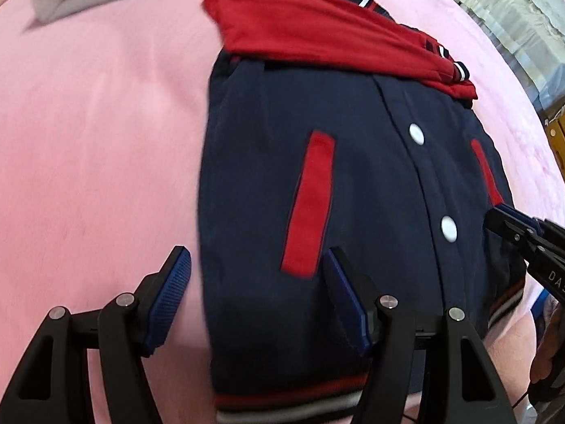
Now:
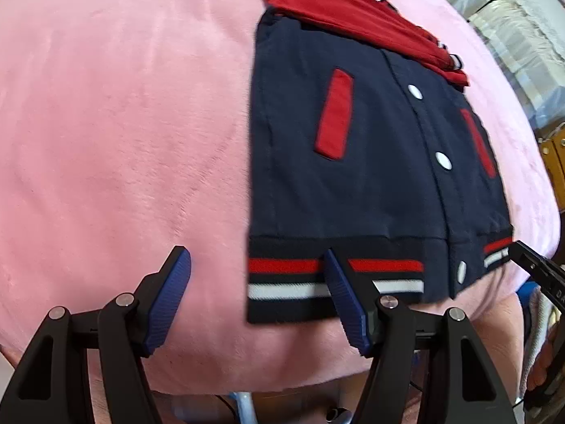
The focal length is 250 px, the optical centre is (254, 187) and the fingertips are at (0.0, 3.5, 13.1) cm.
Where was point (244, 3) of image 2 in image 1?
[196, 46]
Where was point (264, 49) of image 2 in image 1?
[217, 120]
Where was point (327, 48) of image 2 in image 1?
[299, 98]
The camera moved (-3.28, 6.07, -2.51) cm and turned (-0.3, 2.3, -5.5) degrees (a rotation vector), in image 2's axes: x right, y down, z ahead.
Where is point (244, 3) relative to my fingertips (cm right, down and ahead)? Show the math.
In image 1: (196, 46)
Lens distortion: too large to triangulate
Depth by eye ≈ 19.1 cm
Right of the camera ≈ -0.9 cm
Down from the camera ≈ -17.7 cm
Offset = (right, down, depth) - fingertips = (-0.9, -17.7, 19.1) - (0.0, 3.5, 13.1) = (-0.9, -21.2, 6.0) cm
Between the fingers? no
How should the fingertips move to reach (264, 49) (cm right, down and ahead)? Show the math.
In image 1: (217, 120)
Lens distortion: too large to triangulate
Depth by eye ≈ 16.6 cm
Right of the camera ≈ 0.8 cm
Down from the camera ≈ -10.3 cm
Offset = (right, down, depth) - fingertips = (0.8, -10.3, 16.6) - (0.0, 3.5, 13.1) = (0.8, -13.8, 3.5) cm
Between the fingers? no
